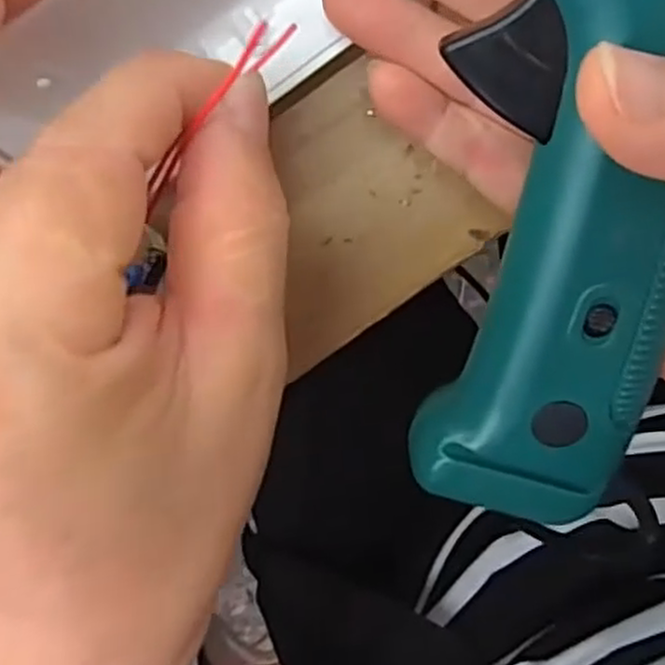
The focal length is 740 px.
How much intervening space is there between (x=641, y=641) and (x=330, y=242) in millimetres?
192

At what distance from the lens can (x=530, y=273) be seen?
0.495 feet

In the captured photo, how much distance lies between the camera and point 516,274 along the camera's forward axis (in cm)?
15.3

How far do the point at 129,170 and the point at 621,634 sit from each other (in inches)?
9.91

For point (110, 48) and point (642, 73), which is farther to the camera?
point (110, 48)

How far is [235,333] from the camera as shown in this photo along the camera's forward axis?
0.134 meters

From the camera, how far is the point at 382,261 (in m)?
0.195

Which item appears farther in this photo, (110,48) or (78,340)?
(110,48)

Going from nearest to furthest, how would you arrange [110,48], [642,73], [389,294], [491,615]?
[642,73], [110,48], [389,294], [491,615]

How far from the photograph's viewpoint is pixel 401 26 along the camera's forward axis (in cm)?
15.9

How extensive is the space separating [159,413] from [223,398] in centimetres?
1.4

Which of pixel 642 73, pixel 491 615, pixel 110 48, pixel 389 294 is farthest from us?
pixel 491 615

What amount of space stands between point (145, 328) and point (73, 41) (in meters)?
0.078

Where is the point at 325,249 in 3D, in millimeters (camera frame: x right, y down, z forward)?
(-1, -23, 193)

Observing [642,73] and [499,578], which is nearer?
[642,73]

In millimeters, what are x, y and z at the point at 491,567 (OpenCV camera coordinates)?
(72, 98, 344)

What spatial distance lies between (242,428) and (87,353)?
0.118 ft

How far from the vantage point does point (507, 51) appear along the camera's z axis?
0.127m

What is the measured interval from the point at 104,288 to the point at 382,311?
0.097m

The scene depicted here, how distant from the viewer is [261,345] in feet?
0.451

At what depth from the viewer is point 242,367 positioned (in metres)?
0.135

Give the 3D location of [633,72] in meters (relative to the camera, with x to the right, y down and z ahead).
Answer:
(0.047, -0.040, 0.103)

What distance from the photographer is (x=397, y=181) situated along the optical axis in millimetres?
189
